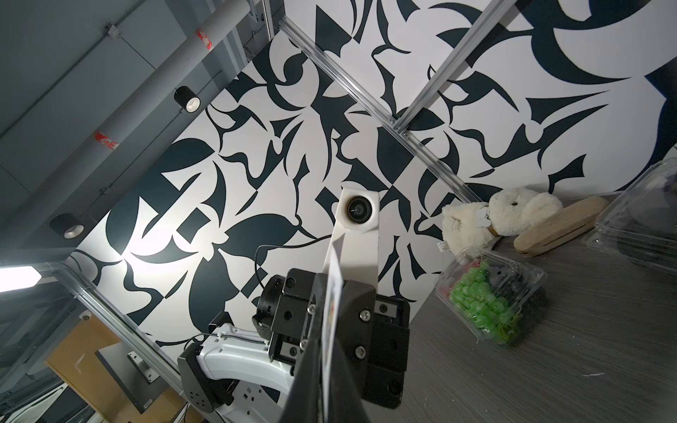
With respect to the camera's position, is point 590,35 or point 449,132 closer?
point 590,35

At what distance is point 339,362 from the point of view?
0.264 feet

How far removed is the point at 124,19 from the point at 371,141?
266.3cm

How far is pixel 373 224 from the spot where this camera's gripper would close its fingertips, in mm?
97

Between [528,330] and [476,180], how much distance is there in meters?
0.47

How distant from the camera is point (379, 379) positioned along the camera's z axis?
0.15 metres

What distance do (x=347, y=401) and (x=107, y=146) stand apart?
2.49 meters

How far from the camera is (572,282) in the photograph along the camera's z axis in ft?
1.35

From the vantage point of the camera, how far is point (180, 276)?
0.73m

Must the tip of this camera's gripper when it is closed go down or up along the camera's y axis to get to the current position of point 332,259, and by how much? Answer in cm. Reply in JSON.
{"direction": "up", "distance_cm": 3.1}

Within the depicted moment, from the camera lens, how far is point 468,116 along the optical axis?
0.61 meters

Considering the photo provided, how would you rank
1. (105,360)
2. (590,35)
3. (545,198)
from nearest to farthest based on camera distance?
(590,35) < (545,198) < (105,360)

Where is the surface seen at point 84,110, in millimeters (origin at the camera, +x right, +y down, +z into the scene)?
(-2218, -886, 2160)

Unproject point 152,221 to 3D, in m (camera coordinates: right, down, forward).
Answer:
(-0.544, 0.023, 0.738)

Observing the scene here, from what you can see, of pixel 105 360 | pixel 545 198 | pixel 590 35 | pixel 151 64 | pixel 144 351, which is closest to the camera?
pixel 590 35

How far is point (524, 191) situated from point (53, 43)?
121.38 inches

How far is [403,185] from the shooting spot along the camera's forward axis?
82.2 cm

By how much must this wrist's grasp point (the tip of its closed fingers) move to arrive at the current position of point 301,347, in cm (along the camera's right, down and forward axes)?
(-1.7, 3.2, 6.1)

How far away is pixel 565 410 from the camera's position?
0.31 metres

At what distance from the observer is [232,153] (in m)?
0.77

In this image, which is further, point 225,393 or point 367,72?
point 367,72

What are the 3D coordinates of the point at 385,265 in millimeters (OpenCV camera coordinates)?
(198, 164, 798)

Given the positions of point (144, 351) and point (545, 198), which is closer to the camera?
point (545, 198)

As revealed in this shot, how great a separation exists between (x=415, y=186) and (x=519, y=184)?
0.28m

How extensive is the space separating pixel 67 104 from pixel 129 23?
860 millimetres

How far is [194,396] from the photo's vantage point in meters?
0.38

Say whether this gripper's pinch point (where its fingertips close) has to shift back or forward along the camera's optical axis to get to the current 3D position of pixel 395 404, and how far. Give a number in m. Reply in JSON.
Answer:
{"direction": "forward", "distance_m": 0.050}
